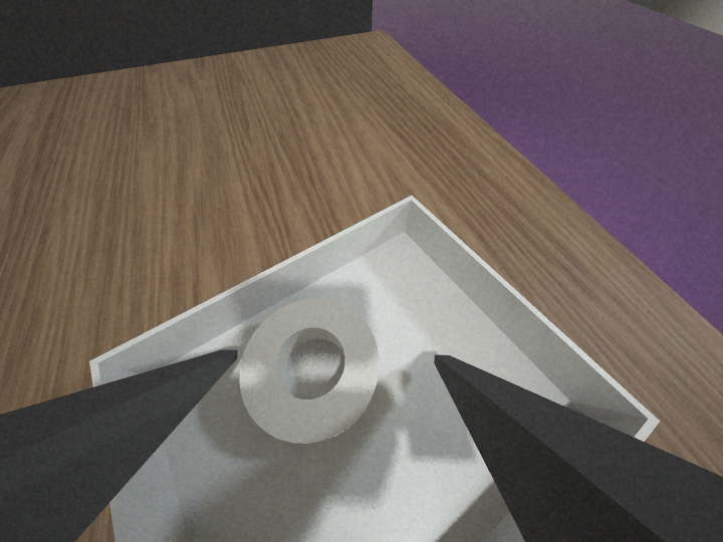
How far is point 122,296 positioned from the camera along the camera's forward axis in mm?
163

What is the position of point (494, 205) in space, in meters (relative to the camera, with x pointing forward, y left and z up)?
(0.202, -0.102, 0.050)

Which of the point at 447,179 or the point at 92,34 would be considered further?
the point at 92,34

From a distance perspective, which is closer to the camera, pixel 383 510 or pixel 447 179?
pixel 383 510

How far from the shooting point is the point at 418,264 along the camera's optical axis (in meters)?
0.171

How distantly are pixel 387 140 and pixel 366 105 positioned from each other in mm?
63

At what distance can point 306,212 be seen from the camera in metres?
0.199

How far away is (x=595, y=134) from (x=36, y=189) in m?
2.505

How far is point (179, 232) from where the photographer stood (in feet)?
0.619

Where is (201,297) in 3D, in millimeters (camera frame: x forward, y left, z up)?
(162, 98, -16)

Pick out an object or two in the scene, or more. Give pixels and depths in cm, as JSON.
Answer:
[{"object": "tray", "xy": [406, 422], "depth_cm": 12.5}]

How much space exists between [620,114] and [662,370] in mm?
2658

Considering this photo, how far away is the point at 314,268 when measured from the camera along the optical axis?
15.3cm

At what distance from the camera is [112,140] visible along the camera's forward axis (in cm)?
24.5

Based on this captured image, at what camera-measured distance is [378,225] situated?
0.521 feet

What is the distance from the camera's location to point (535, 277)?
16.9 centimetres

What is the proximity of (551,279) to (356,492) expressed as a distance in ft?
0.532

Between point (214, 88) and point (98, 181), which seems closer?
point (98, 181)
